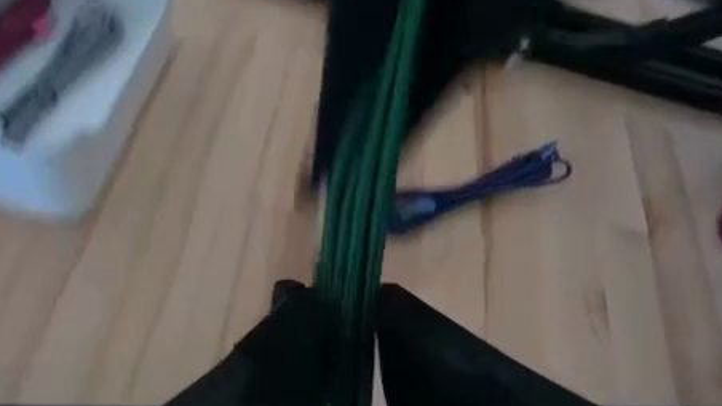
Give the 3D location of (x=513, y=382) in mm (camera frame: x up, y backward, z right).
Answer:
(-23, -67, 19)

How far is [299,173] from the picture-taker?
366 mm

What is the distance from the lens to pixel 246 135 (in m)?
0.371

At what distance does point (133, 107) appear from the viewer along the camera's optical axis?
333 mm

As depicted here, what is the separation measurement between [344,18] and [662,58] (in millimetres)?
519

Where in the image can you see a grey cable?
(58, 59)

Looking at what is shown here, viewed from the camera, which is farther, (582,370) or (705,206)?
(705,206)

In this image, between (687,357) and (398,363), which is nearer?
(398,363)

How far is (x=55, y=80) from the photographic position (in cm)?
33.7

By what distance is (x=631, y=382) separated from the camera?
35.1 centimetres

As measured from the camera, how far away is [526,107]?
0.465 m

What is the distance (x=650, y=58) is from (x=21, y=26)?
533 mm

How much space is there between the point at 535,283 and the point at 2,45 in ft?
1.320

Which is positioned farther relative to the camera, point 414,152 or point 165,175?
point 414,152

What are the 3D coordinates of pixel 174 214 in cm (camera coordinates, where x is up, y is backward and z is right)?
(-0.8, -32.3, -12.0)

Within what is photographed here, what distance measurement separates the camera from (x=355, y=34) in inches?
4.20

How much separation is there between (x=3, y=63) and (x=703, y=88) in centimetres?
59.9

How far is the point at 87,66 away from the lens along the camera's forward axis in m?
0.354
